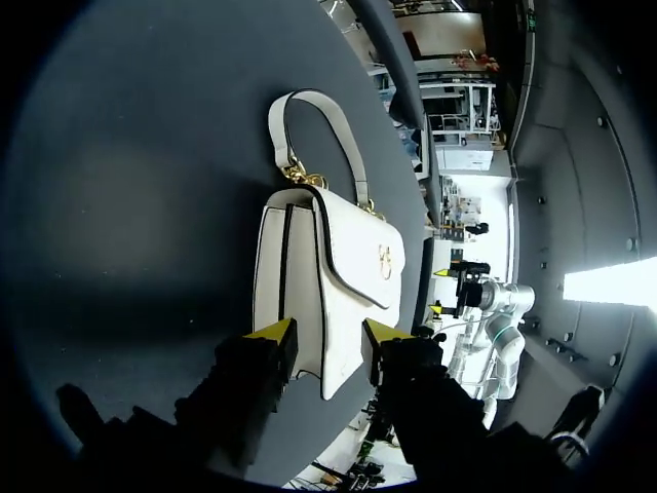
(1) Between the spot at pixel (325,254) and the spot at pixel (299,300), what's the distance? I need it in inches.
Solution: From the spot at pixel (325,254) to the spot at pixel (299,300) it is 1.2 in.
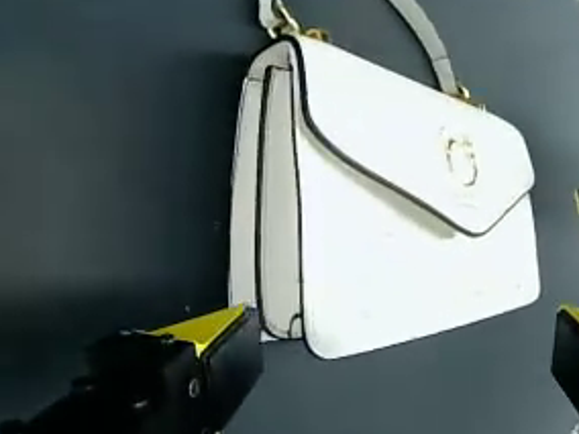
(2) Between the spot at pixel (164,178) and the spot at pixel (121,155), what's the distance? I need it in inches.
Solution: From the spot at pixel (164,178) to the spot at pixel (121,155) it is 0.9 in.
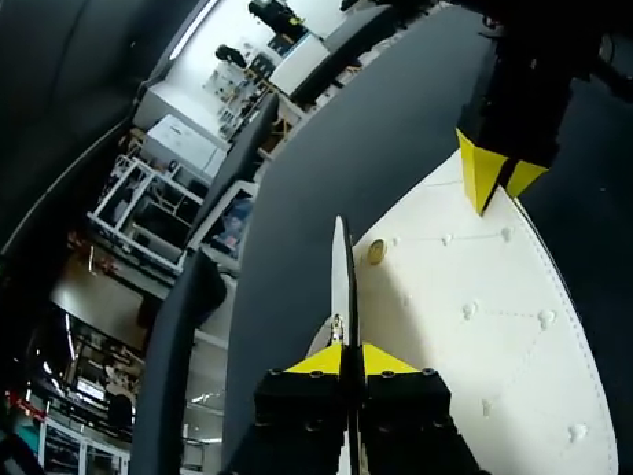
(3) Between the spot at pixel (191,217) and the spot at pixel (213,107), what's the distance? I need it in inches.
Solution: From the spot at pixel (191,217) to the spot at pixel (213,107) it is 101.4 in.
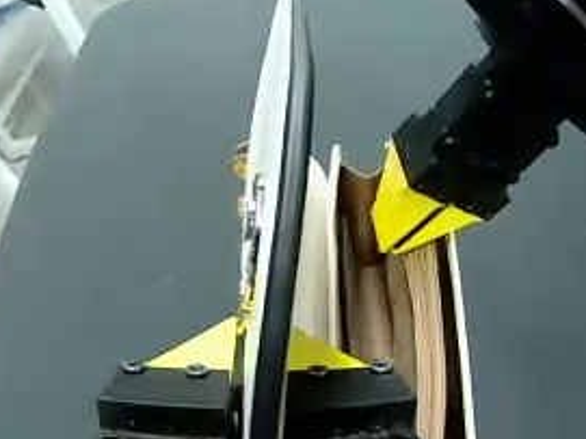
(4) Between the spot at pixel (7,197) and the spot at pixel (457,241), what's the distance? I need it in inches.
Solution: From the spot at pixel (7,197) to the spot at pixel (457,241) it is 49.8 in.
